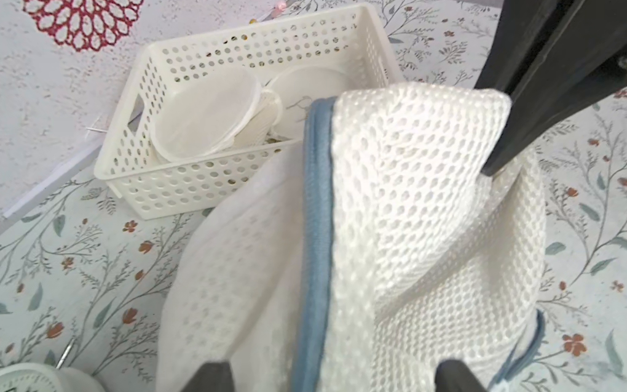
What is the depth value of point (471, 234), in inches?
Roughly 6 in from the viewpoint.

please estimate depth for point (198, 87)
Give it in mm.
Close to 609 mm.

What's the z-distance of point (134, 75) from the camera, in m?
Its depth is about 0.55 m.

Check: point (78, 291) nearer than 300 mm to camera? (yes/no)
No.

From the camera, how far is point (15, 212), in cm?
Its depth is about 54 cm.

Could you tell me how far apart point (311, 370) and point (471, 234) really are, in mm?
The distance is about 85 mm.

